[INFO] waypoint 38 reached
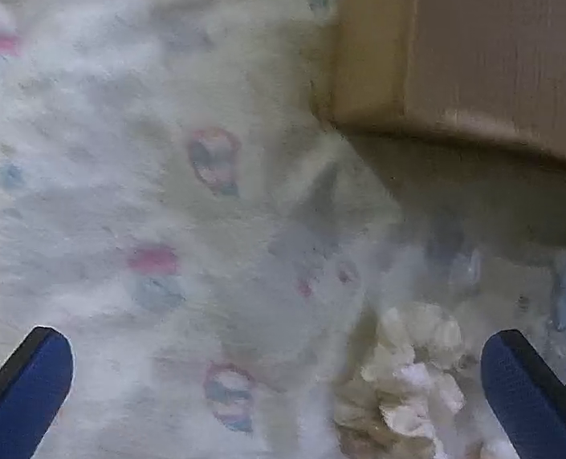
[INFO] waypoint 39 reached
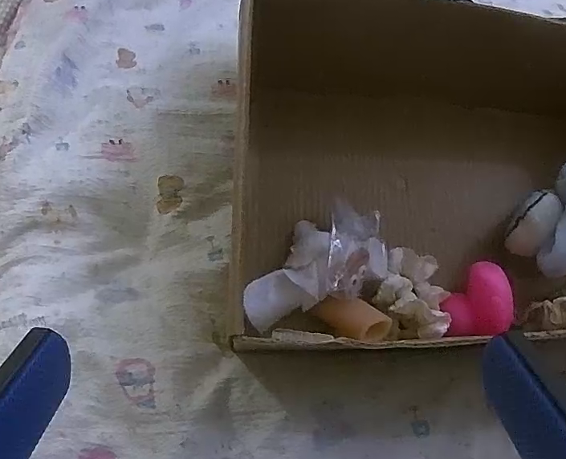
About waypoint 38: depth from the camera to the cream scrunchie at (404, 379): 166 mm
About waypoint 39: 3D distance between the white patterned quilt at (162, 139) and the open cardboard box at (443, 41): 207 mm
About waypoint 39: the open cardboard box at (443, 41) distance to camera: 278 mm
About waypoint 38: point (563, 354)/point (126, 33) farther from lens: point (126, 33)
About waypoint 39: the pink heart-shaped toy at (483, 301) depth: 265 mm
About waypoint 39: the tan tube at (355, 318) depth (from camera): 259 mm
